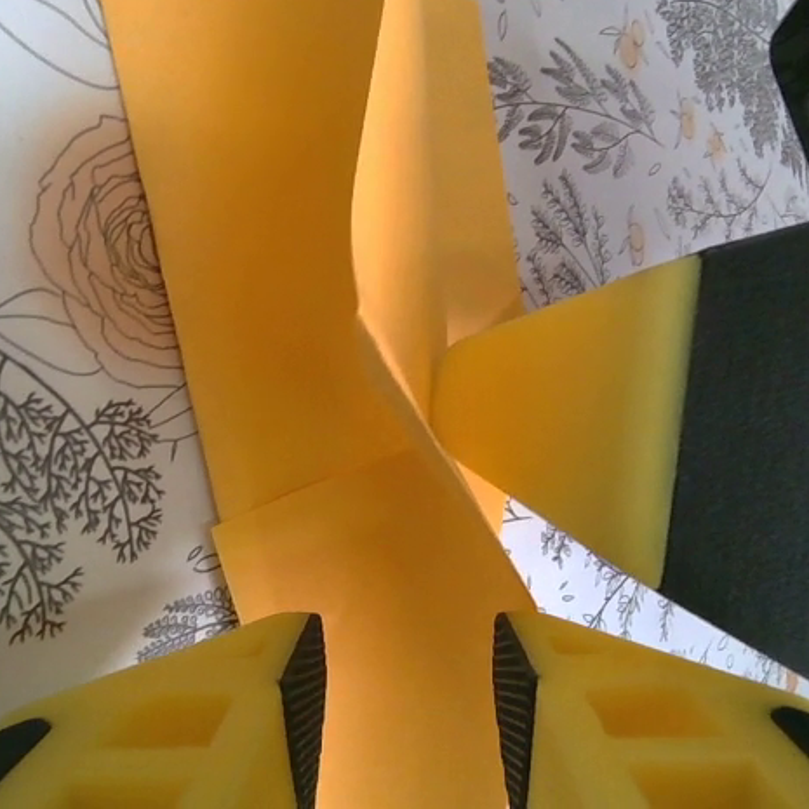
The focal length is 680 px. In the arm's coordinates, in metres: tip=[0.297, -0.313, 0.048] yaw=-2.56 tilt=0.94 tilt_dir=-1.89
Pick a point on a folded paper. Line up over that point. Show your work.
Folded paper: pixel (270, 235)
Where the gripper would land: (284, 607)
Error right in the picture ~ -0.002 m
Error up in the picture ~ 0.064 m
Picture right, in the arm's axes = (cos(yaw), sin(yaw)) = (cos(-2.56), sin(-2.56)) = (-0.836, -0.549)
Picture up, in the arm's axes = (-sin(yaw), cos(yaw)) = (0.549, -0.836)
Move = error right * picture right + error up * picture up = -0.002 * (-0.836, -0.549) + 0.064 * (0.549, -0.836) = (0.037, -0.052) m
Target = tip + move = (0.297, -0.313) + (0.037, -0.052) = (0.334, -0.365) m
Distance to move = sqrt(0.037**2 + (-0.052)**2) = 0.064 m
Lined up before the move (within 0.02 m)? 0.064 >= 0.02, so no
